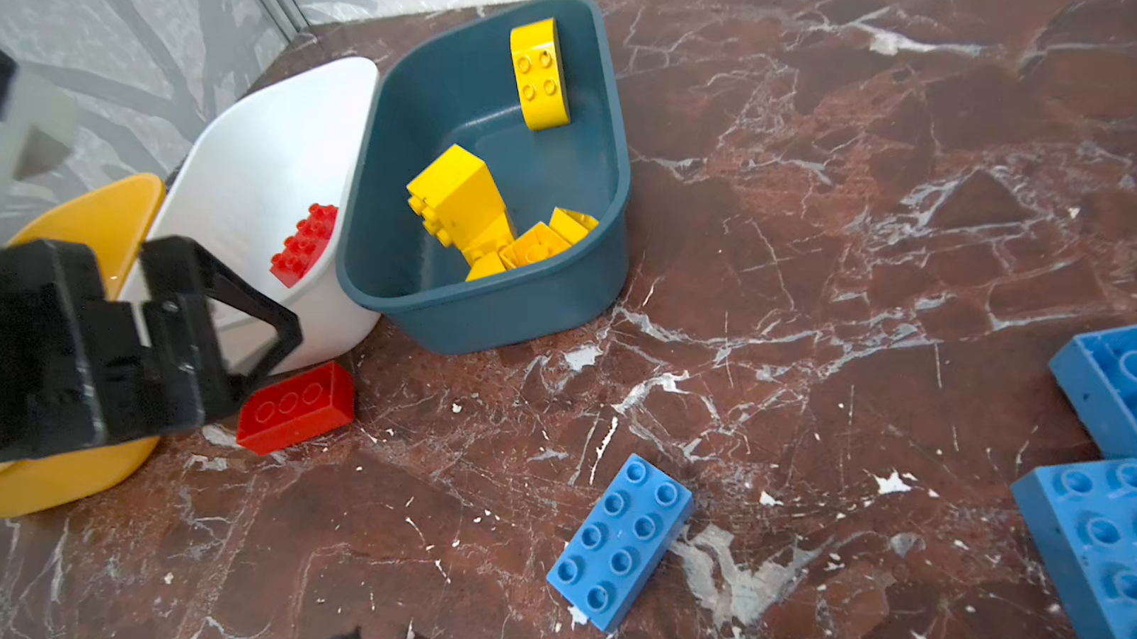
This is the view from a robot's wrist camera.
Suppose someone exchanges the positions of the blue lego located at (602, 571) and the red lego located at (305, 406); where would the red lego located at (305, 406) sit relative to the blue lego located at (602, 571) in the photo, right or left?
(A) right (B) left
(A) right
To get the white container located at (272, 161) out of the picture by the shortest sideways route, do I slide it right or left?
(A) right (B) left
(B) left
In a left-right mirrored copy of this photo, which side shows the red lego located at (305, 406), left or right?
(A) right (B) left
(A) right
